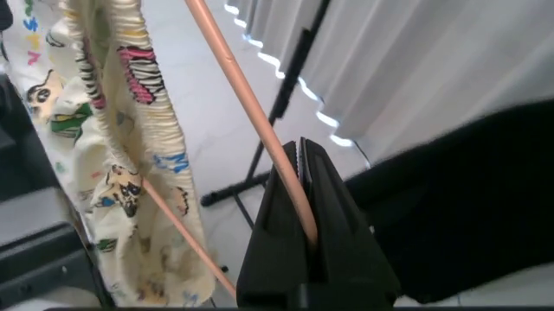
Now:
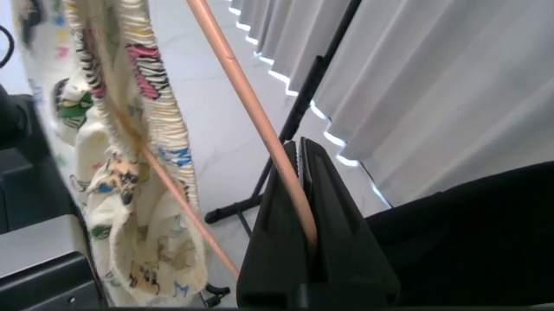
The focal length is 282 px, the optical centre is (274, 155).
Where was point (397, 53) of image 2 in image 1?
[386, 28]
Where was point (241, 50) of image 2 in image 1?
[229, 33]
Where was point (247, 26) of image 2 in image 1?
[235, 8]
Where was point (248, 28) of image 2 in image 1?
[237, 11]
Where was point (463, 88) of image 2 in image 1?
[453, 59]
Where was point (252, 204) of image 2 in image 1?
[247, 185]
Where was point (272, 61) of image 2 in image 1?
[261, 44]
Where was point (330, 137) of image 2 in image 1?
[322, 118]
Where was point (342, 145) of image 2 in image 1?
[335, 125]
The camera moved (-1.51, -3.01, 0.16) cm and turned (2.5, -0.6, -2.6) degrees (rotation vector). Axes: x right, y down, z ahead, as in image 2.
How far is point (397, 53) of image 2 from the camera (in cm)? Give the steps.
Match in image 1: (386, 28)
Lens distortion: small
Corrected for the turn = (386, 28) rotated by (-2.5, 0.6, 2.6) degrees = (393, 47)
Shift in y = 47 - 53 = -6 px, too small to triangulate
Depth ≈ 118.2 cm
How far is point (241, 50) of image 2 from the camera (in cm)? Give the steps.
Match in image 1: (229, 33)
Lens distortion: small
Corrected for the turn = (229, 33) rotated by (-2.5, 0.6, 2.6) degrees = (238, 46)
Shift in y = 46 - 50 = -4 px, too small to triangulate
Depth ≈ 184.9 cm
